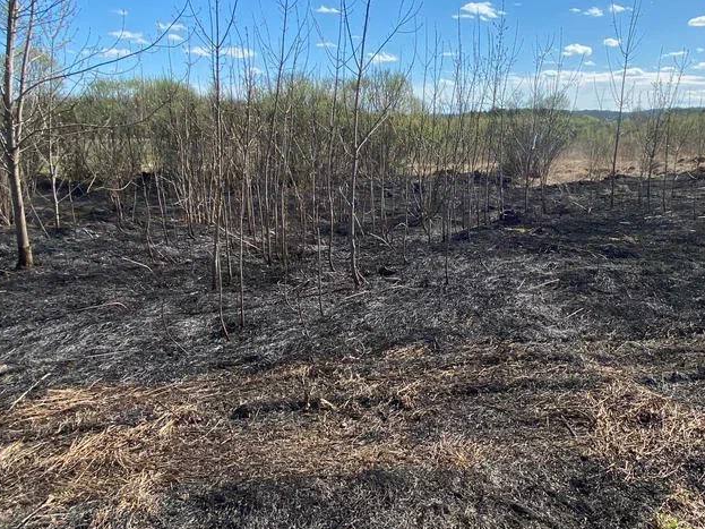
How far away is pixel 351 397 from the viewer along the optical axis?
11.3 feet

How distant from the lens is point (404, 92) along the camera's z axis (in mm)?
10657

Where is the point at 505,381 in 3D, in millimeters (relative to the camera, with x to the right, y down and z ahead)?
(951, 710, 3483)

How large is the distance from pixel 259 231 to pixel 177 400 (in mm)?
3912

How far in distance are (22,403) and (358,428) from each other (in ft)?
6.38

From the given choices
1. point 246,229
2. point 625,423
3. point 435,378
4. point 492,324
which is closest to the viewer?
point 625,423

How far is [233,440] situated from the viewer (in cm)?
309

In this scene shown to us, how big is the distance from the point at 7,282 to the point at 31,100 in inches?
87.3

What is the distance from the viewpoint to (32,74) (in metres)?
6.72

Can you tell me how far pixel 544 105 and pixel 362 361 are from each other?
30.5ft

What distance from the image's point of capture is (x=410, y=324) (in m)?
4.56

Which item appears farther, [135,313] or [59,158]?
[59,158]

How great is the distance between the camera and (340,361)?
3.97 metres

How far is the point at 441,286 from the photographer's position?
5520 millimetres

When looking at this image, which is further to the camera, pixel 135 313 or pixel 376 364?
pixel 135 313

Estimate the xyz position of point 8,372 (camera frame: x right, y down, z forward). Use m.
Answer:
(-2.09, 0.68, 4.20)

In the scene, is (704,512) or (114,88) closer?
(704,512)

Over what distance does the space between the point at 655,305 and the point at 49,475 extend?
428 centimetres

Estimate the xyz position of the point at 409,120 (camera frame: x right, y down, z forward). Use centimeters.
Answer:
(108, -248, 1029)

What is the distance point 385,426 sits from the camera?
308 centimetres

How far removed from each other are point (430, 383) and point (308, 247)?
411 cm

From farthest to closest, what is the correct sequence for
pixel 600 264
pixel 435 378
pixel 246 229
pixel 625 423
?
1. pixel 246 229
2. pixel 600 264
3. pixel 435 378
4. pixel 625 423

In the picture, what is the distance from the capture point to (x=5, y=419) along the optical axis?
3.53m
